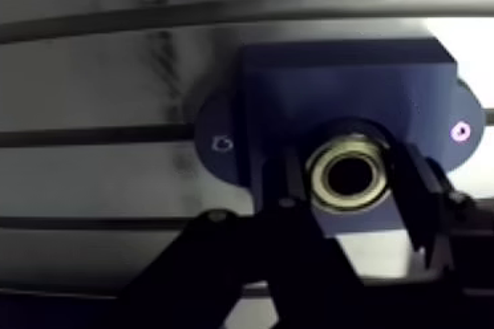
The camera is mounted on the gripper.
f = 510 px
The true width of the brass-coloured round metal bearing is 26 millimetres.
The camera sees the brass-coloured round metal bearing at a depth of 178 millimetres.
